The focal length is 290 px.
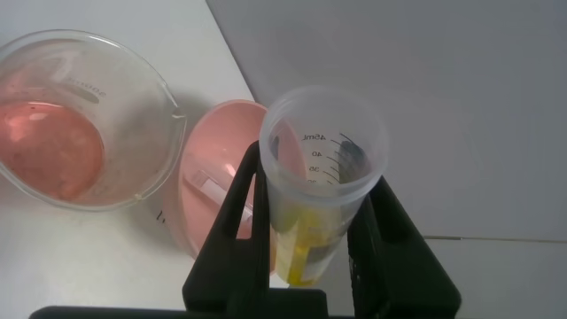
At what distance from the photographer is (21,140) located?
182 millimetres

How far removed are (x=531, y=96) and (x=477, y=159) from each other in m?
0.07

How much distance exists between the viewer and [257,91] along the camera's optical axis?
1.168 feet

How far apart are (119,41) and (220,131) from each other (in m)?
0.11

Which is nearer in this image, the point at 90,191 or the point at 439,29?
the point at 90,191

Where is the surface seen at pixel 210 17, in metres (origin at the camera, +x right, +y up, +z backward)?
(-0.081, 0.165, -0.325)

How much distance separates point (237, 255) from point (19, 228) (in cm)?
18.5

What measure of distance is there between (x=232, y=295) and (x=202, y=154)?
217mm

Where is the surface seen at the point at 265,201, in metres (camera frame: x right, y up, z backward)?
(-0.005, -0.013, -0.095)

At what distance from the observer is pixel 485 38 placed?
221 millimetres

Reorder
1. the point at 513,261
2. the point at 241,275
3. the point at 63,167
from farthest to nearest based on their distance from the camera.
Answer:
1. the point at 513,261
2. the point at 63,167
3. the point at 241,275

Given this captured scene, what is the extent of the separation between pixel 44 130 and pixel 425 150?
32.4 cm

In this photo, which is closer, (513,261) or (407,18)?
(407,18)

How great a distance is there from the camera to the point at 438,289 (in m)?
0.07

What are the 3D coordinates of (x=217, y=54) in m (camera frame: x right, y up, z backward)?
(-0.073, 0.123, -0.326)

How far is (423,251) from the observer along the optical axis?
0.07 metres

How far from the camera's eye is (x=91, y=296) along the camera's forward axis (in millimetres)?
203

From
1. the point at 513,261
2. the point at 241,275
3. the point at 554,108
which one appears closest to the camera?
the point at 241,275

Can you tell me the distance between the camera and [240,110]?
0.25 metres

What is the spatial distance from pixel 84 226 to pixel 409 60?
0.29 m

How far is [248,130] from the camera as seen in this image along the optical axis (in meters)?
0.28

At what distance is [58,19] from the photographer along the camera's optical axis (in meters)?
0.21
